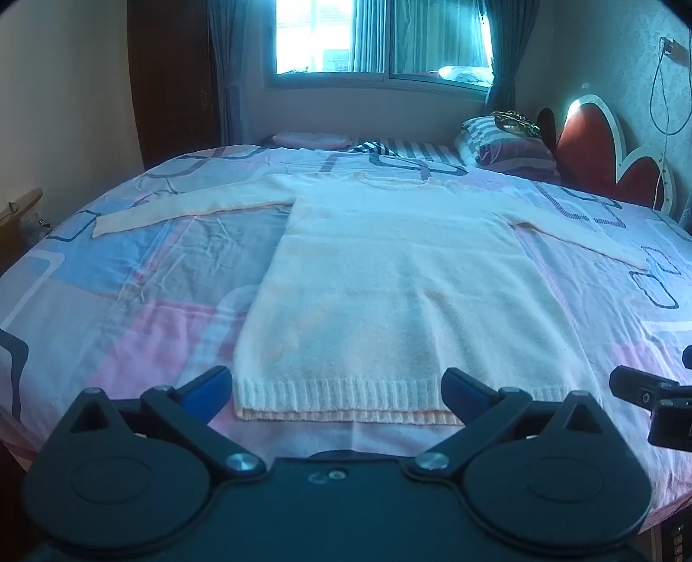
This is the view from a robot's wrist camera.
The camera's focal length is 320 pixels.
Input: Find which of pixel 444,155 and pixel 581,145 lies farther from the camera. Use a full sentence.
Output: Of the pair pixel 444,155 and pixel 581,145, the one farther out is pixel 444,155.
Input: Please verify whether the lens is less than 3.3 cm from pixel 530,476. Write 1 for yes and 0 for no.
Output: 0
Input: Range to pixel 223,71? Roughly is fine. Use a full sentence.
Output: Pixel 223,71 appears at a camera distance of 177 cm.
Input: Under 18 cm from the camera, pixel 425,299? Write 1 for yes and 0 for no.
Output: 0
Input: How much distance separates the camera from pixel 196,364? Roughly is fine. Use a full sentence.
Output: Pixel 196,364 has a depth from the camera of 27 cm.
Input: Depth of pixel 245,390 from the viewer? Roughly is fine. Use a full sentence.
Output: The distance between the lens and pixel 245,390 is 25 cm.
